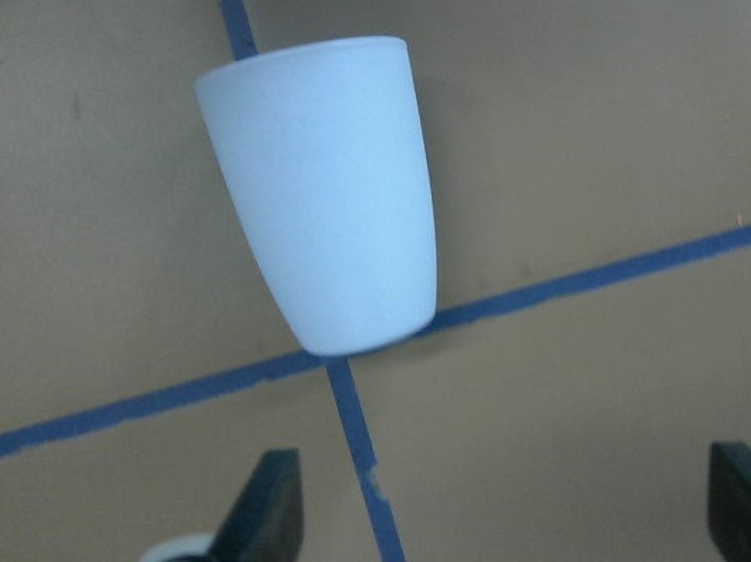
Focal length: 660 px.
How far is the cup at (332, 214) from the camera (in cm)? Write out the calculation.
Physical span ~ 11.5 cm
Edge pixels: (296, 48), (363, 350)
Apparent span = sqrt((363 - 296)**2 + (350 - 48)**2) = 309 px
Depth = focal length * physical span / apparent span = 660 * 11.5 / 309 = 24.6 cm
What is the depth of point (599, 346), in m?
0.316
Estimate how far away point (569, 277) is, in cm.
31.4
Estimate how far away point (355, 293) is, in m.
0.251
